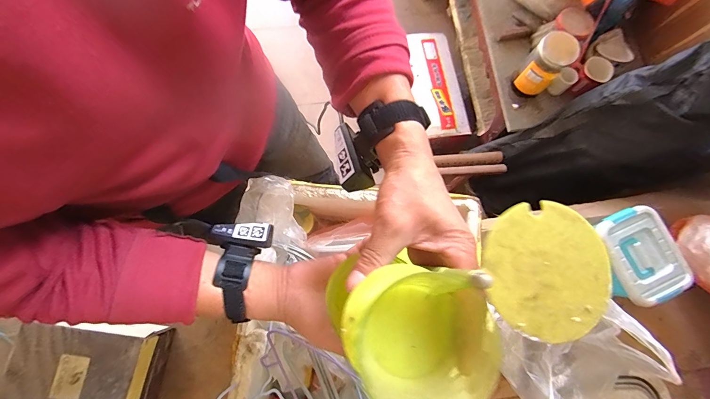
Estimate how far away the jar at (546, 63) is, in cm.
87.9
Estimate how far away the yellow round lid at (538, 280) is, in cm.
19.9
